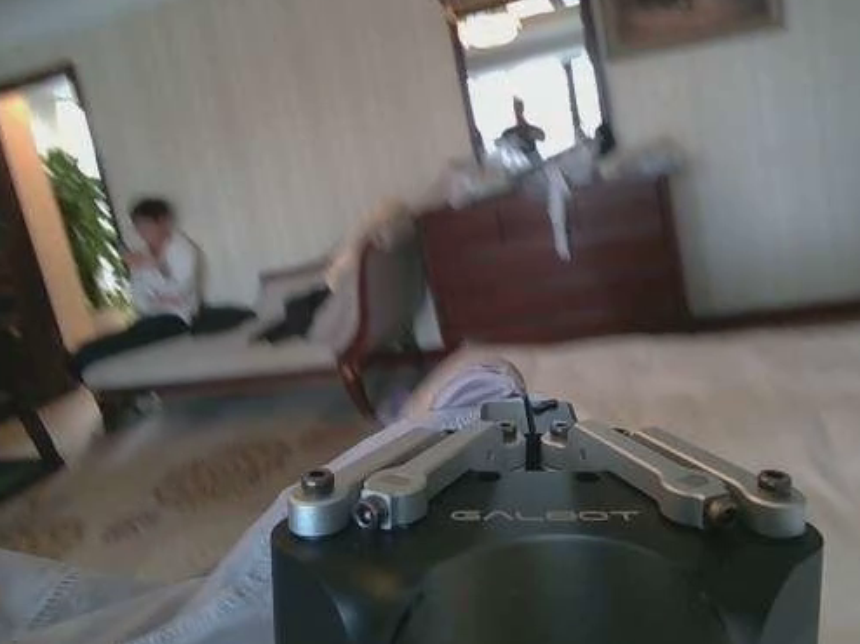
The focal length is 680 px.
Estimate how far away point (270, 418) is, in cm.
344.9
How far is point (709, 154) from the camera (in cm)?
330.1
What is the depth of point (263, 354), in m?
3.288
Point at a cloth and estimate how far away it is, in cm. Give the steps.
Pixel: (166, 286)
Edges: (131, 277), (199, 277)
Size in pixels = 199 - 131 = 68 px
True size ≈ 37.5 cm
Depth = focal length · true size / size in pixels = 680 · 37.5 / 68 = 375.0 cm
